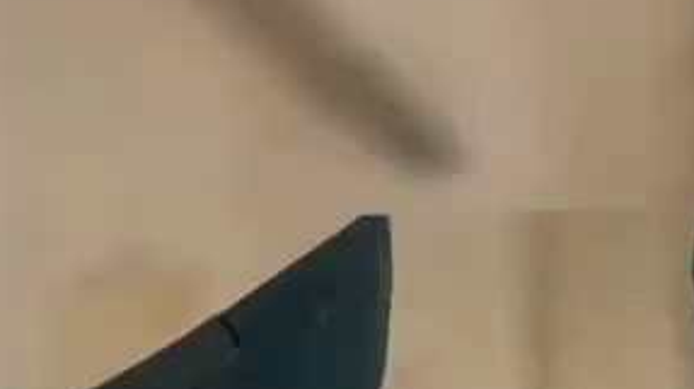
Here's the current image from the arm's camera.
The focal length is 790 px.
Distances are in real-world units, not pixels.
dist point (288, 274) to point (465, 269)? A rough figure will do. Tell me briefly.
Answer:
Close to 13 cm.
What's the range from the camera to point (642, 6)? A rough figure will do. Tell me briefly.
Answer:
Estimated at 20 cm.
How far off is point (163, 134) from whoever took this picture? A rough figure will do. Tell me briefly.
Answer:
Point (163, 134) sits about 22 cm away.
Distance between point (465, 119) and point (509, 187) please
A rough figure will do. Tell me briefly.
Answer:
Roughly 2 cm in a straight line.
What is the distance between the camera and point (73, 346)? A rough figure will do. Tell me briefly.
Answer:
I'd estimate 23 cm.
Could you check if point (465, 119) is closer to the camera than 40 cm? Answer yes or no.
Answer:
yes
